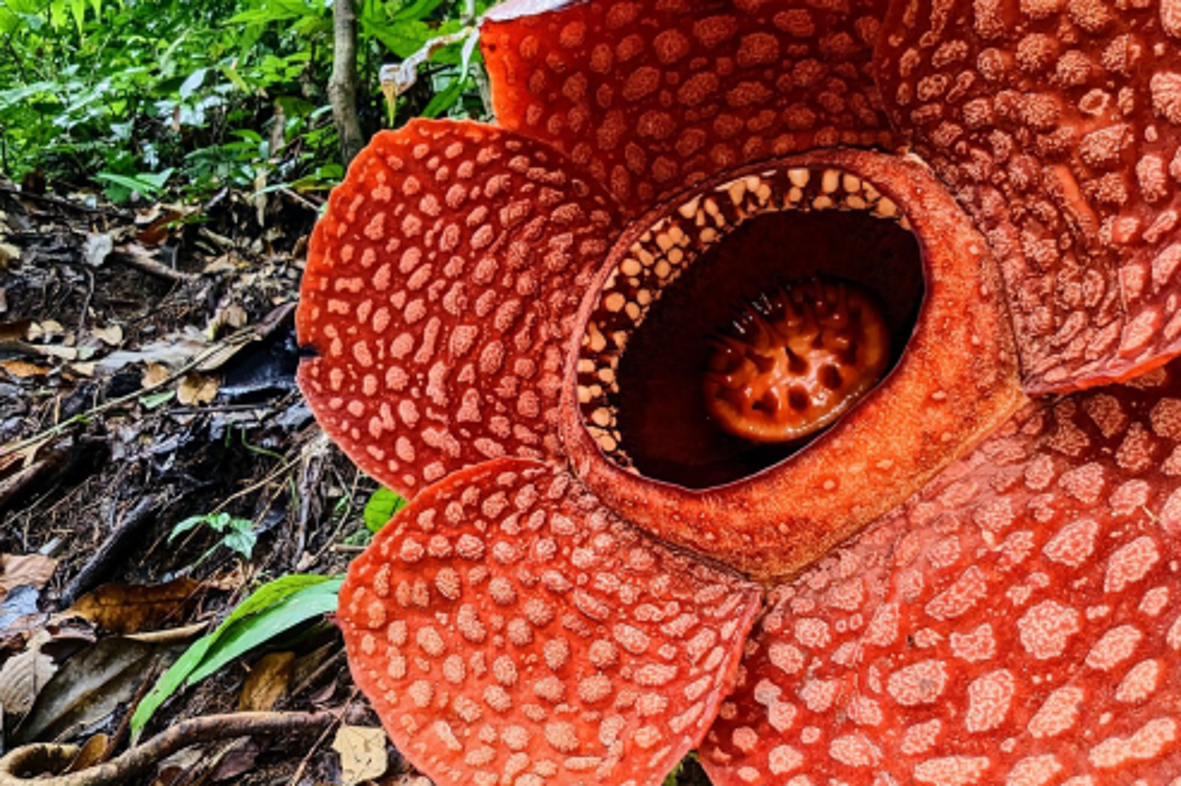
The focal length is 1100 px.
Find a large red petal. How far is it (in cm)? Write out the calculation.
Pixel: (703, 53)
Edges: (497, 106), (885, 10)
Apparent size = √((885 - 497)² + (106 - 10)²) = 400 px
Physical size ≈ 21.8 cm
Depth = focal length · physical size / apparent size = 1100 · 21.8 / 400 = 60.0 cm
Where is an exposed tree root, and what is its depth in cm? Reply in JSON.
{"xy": [130, 760], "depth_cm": 70.9}
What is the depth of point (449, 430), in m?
0.657
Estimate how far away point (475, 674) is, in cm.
55.6
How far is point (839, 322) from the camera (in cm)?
63.8
